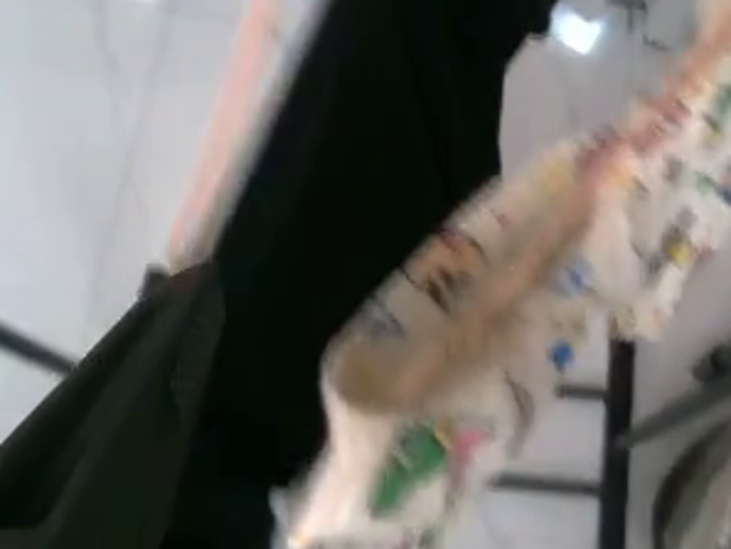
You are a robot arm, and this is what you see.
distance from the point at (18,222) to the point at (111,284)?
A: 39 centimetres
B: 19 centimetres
B

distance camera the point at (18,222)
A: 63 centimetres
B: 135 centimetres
B

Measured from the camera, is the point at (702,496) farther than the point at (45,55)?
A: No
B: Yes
A

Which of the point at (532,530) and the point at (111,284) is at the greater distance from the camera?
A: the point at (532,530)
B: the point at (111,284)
B

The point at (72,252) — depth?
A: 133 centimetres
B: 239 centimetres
A

